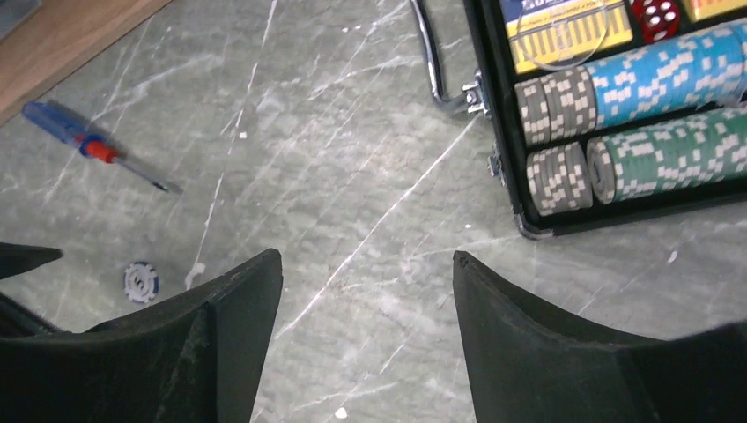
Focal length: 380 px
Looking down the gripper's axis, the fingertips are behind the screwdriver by 23 cm.
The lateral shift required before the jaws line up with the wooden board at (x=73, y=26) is 29 cm to the left.
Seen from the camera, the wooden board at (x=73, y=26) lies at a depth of 36 cm.
